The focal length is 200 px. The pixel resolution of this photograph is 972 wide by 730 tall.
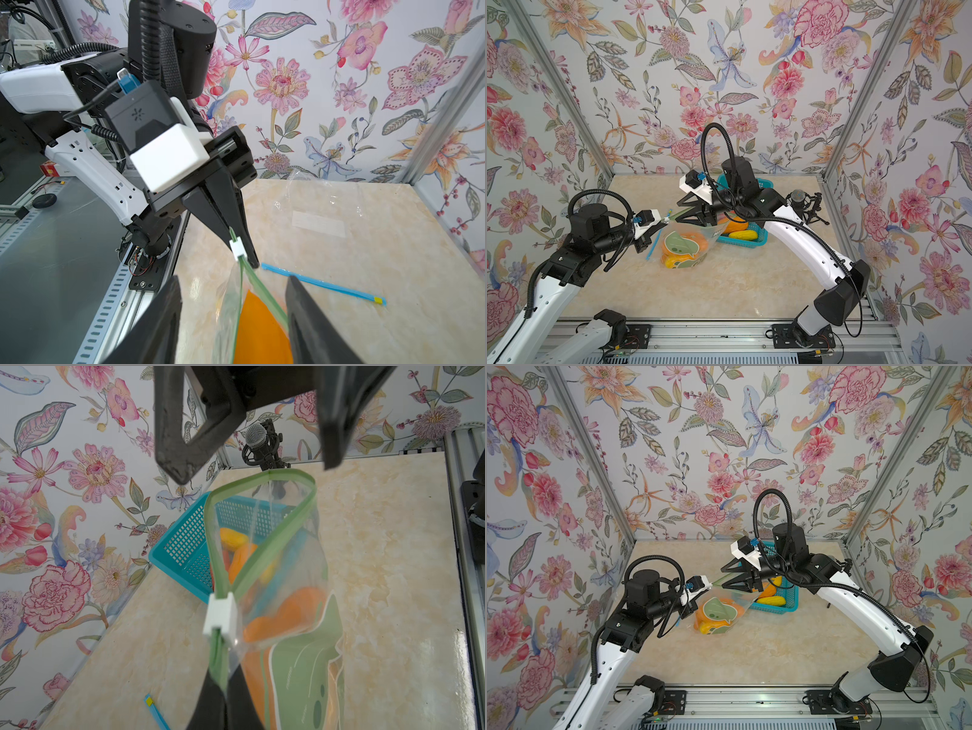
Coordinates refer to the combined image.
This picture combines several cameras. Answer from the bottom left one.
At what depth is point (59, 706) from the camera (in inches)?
17.54

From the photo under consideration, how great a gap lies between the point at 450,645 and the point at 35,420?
2.736 feet

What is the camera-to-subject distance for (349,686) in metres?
0.329

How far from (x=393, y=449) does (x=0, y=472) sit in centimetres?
99.6

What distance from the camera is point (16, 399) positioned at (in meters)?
0.361

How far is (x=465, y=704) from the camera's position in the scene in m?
0.290

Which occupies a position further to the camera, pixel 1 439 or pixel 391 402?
pixel 391 402

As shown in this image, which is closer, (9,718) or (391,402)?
(9,718)

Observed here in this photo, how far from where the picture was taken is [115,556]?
561 millimetres

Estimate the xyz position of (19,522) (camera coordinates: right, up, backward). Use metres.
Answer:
(-0.463, 0.049, -0.382)

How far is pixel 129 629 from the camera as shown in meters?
0.517

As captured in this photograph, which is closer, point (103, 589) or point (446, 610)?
point (446, 610)

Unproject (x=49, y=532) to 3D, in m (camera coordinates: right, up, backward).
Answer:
(-0.440, 0.032, -0.427)

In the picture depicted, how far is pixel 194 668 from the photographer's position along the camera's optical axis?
0.410m

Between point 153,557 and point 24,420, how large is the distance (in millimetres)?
367

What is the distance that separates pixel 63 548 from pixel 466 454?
0.983 metres

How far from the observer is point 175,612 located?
505mm
